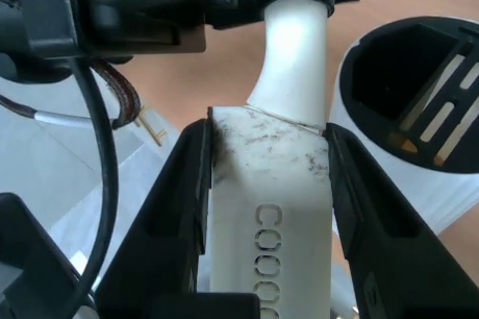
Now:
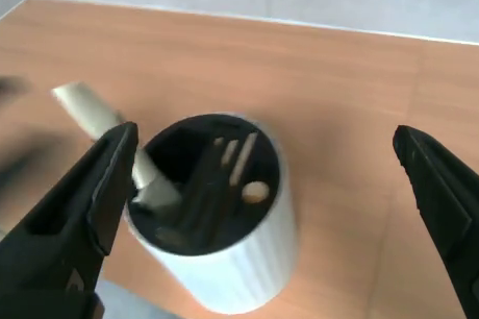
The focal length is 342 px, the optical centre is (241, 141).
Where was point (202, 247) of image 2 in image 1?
[437, 166]
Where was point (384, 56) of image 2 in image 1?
out of view
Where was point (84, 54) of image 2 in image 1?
out of view
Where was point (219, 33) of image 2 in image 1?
out of view
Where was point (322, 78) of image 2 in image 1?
out of view
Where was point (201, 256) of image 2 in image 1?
[433, 176]
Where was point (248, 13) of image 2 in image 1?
out of view
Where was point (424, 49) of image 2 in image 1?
out of view
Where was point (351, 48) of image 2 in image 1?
out of view
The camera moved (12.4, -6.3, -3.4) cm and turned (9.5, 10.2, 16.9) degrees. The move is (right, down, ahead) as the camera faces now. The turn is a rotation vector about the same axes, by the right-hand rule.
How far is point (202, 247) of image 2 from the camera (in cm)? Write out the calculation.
Same point in image 1: (437, 166)
Lens distortion: small
Corrected for the turn = (437, 166) rotated by (-9.5, -10.2, -16.9) degrees = (372, 173)
Parallax in x = 372 - 202 = 170 px
Pixels from centre = 372 - 241 = 131 px
Depth = (focal length * move right - pixels from centre * move ahead) / parallax = (342 * 12.4 - 131 * (-3.4)) / 170 = (4240.8 - (-445.4)) / 170 = 4686.2 / 170 = 27.6 cm
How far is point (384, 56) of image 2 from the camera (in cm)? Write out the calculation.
Same point in image 1: out of view, so can't triangulate
Depth by eye: about 66.2 cm
